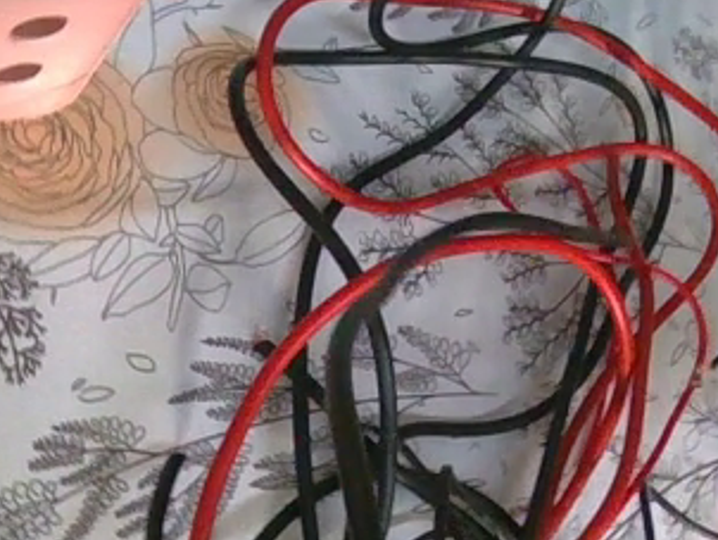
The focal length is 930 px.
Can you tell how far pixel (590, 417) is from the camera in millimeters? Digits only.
211

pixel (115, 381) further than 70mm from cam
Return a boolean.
true

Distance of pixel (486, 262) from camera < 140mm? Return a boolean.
false

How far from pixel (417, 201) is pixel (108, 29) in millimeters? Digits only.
84

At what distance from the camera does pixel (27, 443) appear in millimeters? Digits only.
155

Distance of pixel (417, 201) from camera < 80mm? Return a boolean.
false

